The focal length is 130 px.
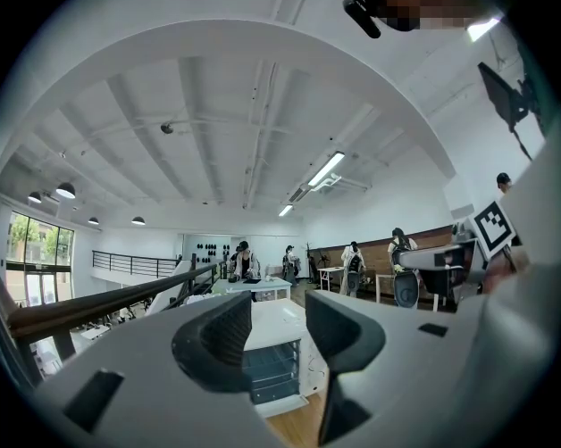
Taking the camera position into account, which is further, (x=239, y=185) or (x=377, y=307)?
(x=239, y=185)

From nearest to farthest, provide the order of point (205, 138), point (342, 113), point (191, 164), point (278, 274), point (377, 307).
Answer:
point (377, 307), point (342, 113), point (205, 138), point (191, 164), point (278, 274)

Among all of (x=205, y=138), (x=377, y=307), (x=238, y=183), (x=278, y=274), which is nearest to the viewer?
(x=377, y=307)

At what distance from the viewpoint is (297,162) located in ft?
11.05

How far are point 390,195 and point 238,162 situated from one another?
3.98 meters

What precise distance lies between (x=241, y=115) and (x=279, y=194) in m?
3.34

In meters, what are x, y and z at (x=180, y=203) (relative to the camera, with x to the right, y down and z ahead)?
(-4.463, -0.893, 5.249)

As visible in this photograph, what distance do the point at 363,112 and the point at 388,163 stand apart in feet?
5.70

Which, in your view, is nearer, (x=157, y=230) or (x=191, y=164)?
(x=191, y=164)

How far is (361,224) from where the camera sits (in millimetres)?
3657

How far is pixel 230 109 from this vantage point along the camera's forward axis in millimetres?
1849

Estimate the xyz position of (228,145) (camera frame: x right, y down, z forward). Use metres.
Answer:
(-1.182, -1.794, 2.701)

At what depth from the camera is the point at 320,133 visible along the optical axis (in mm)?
2397

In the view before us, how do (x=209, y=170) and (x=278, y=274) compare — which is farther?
(x=278, y=274)

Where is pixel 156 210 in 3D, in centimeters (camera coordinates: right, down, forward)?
(-550.1, -59.9, 477.9)

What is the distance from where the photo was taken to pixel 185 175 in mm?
3748

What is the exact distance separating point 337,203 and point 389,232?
2109mm

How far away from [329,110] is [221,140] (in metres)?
2.24

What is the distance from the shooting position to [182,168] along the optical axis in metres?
3.38

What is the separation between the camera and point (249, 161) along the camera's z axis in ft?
10.57

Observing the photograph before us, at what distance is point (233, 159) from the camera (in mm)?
3190

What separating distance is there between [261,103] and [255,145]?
890mm

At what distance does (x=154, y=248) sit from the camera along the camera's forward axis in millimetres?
4645
